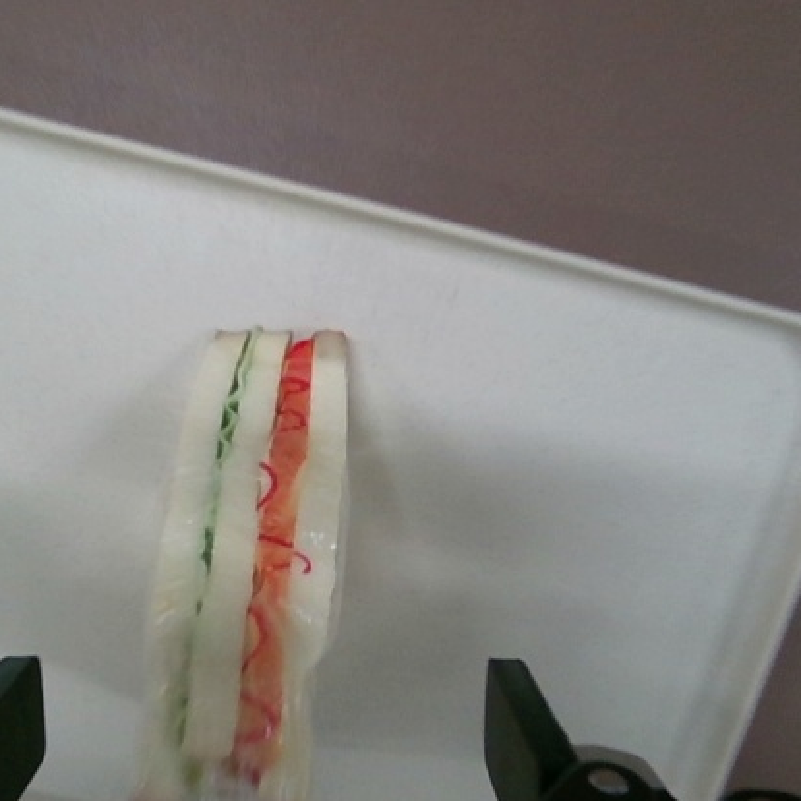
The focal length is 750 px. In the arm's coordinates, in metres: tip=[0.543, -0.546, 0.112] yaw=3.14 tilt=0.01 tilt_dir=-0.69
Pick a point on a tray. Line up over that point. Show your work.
Tray: pixel (602, 451)
Spot straight below the gripper: (280, 609)
Error right in the image ≈ 0.110 m
Error up in the image ≈ 0.025 m
Image right, in the arm's axes = (cos(yaw), sin(yaw)) = (cos(3.14), sin(3.14)) = (-1.000, 0.002)
Image up, in the arm's axes = (-sin(yaw), cos(yaw)) = (-0.002, -1.000)
Move = error right × image right + error up × image up = 0.110 × (-1.000, 0.002) + 0.025 × (-0.002, -1.000) = (-0.110, -0.025) m
New position = tip + move = (0.543, -0.546) + (-0.110, -0.025) = (0.433, -0.571) m
Distance to move = √((-0.110)² + (-0.025)²) = 0.113 m
Already lined up (within 0.02 m)? 0.113 ≥ 0.02, so no
